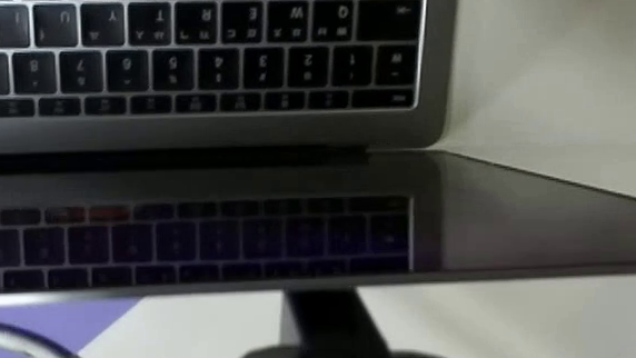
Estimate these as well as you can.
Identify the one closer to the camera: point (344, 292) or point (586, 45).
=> Pretty sure it's point (344, 292).
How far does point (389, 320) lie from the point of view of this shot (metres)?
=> It's 0.405 m away.
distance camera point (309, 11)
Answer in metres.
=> 0.347 m from the camera.
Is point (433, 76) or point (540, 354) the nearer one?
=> Point (433, 76), by the look of it.
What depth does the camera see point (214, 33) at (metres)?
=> The camera is 0.338 m from point (214, 33).
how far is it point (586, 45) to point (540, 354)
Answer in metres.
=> I get 0.152 m.
